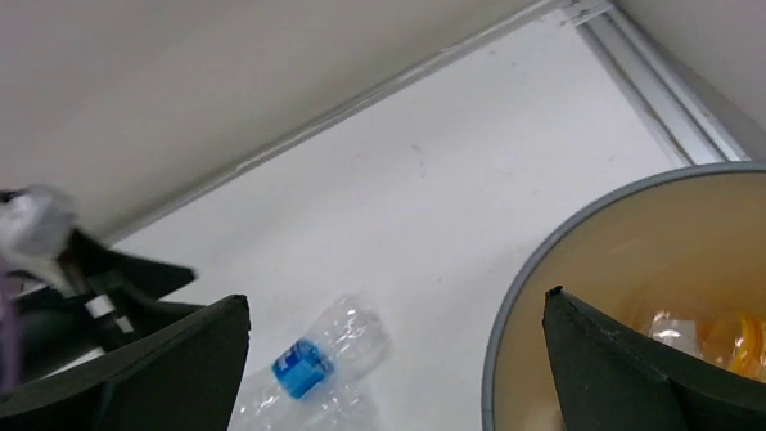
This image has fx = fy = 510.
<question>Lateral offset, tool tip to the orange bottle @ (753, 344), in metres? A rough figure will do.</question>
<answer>0.23 m right.</answer>
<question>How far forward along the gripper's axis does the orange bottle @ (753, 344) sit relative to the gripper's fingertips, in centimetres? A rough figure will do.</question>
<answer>8 cm.</answer>
